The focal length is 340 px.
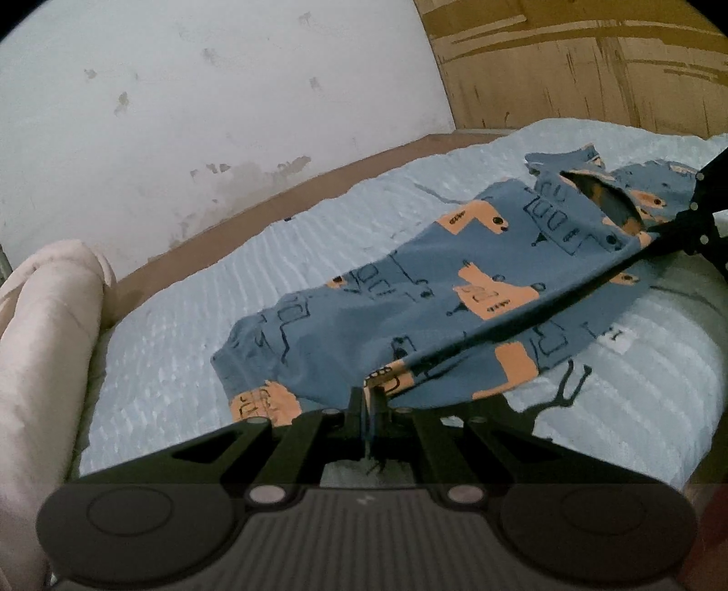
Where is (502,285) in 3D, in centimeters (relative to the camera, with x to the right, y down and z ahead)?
(8.9, -2.0, 21.4)

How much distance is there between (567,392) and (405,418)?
0.087m

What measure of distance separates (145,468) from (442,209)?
43.2 cm

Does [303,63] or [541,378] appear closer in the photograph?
[541,378]

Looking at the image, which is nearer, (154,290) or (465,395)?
(465,395)

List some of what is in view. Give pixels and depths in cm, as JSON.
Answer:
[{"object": "pants", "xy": [410, 291], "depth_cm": 23.9}, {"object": "wall", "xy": [205, 91], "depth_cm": 102.2}]

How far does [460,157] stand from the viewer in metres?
0.572

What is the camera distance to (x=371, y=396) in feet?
0.417

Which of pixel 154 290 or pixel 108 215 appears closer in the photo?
pixel 154 290

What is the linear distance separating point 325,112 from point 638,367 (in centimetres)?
147.0

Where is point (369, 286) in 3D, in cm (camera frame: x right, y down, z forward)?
(0.0, -2.2, 26.1)

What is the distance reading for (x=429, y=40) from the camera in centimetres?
120.4

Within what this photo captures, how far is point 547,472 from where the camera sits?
6.4 centimetres

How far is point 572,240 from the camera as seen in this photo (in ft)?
0.712

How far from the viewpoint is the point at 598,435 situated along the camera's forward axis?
0.111 meters

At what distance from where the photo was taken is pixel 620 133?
518 mm

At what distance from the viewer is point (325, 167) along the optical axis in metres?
1.360

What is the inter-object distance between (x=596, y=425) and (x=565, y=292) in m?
0.085
